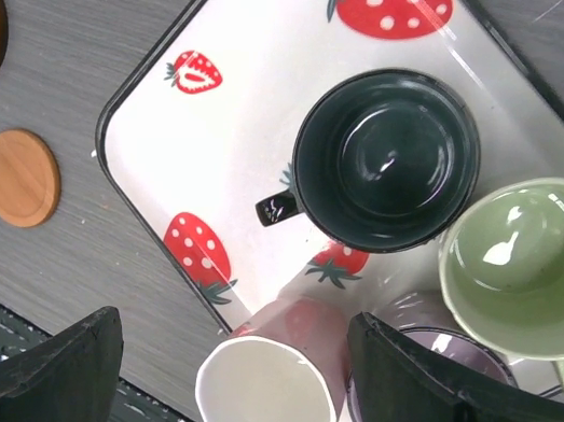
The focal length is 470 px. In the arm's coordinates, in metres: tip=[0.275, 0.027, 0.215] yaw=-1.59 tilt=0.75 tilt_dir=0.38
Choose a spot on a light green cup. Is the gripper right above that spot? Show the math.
Light green cup: at (549, 250)
Spot straight below the gripper: (334, 238)
Error right in the image ~ 0.133 m
Error up in the image ~ 0.001 m
Image right, in the arm's axes = (cos(yaw), sin(yaw)) = (cos(-1.59), sin(-1.59)) = (-0.019, -1.000)
Image up, in the arm's axes = (-sin(yaw), cos(yaw)) = (1.000, -0.019)
Move = error right * image right + error up * image up = 0.133 * (-0.019, -1.000) + 0.001 * (1.000, -0.019) = (-0.002, -0.133) m
Target = tip + move = (0.275, 0.027) + (-0.002, -0.133) = (0.273, -0.106) m
Length of the move = sqrt((-0.002)**2 + (-0.133)**2) = 0.133 m
Lined up (within 0.02 m)? 0.133 >= 0.02, so no
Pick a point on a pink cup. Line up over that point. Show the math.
Pink cup: at (273, 374)
Spot straight below the gripper: (334, 238)
Error right in the image ~ -0.018 m
Error up in the image ~ -0.067 m
Image right, in the arm's axes = (cos(yaw), sin(yaw)) = (cos(-1.59), sin(-1.59)) = (-0.019, -1.000)
Image up, in the arm's axes = (-sin(yaw), cos(yaw)) = (1.000, -0.019)
Move = error right * image right + error up * image up = -0.018 * (-0.019, -1.000) + (-0.067) * (1.000, -0.019) = (-0.067, 0.019) m
Target = tip + move = (0.275, 0.027) + (-0.067, 0.019) = (0.208, 0.046) m
Length of the move = sqrt((-0.067)**2 + 0.019**2) = 0.070 m
Lined up before the move (within 0.02 m)? 0.070 >= 0.02, so no
